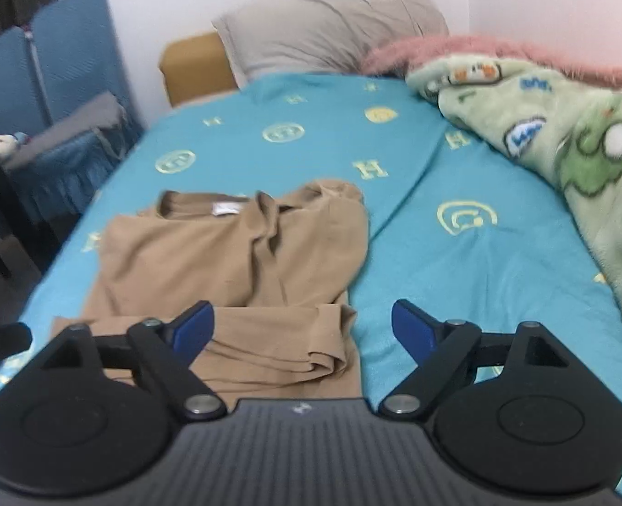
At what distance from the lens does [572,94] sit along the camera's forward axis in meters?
0.382

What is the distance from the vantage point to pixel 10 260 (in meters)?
1.088

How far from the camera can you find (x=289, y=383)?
22.0 cm

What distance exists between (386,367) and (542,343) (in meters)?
0.180

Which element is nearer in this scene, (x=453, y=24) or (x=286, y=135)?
(x=286, y=135)

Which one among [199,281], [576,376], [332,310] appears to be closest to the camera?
[576,376]

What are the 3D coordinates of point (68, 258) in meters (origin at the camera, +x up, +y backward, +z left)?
(-0.017, -0.406, 0.352)

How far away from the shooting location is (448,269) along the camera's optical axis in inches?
12.78

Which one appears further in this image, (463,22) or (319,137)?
(463,22)

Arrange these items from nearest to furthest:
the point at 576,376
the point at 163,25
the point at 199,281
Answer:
1. the point at 576,376
2. the point at 199,281
3. the point at 163,25

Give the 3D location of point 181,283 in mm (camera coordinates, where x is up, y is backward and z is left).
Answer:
(-29, -294, 117)

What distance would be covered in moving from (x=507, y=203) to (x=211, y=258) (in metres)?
0.364

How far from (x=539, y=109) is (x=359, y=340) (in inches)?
18.26

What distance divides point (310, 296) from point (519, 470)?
0.242m

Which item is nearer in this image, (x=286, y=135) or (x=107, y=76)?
(x=286, y=135)

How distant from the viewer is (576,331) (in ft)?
0.787

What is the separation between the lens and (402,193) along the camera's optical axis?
41.6 centimetres

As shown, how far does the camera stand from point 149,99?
1.087 metres

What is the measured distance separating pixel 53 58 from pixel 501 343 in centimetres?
149.6

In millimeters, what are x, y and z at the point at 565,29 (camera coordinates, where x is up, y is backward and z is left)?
(543, -534, -657)

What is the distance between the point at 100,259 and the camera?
1.113 feet

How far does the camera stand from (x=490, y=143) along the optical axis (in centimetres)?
48.0

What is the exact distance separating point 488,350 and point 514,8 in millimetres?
1127
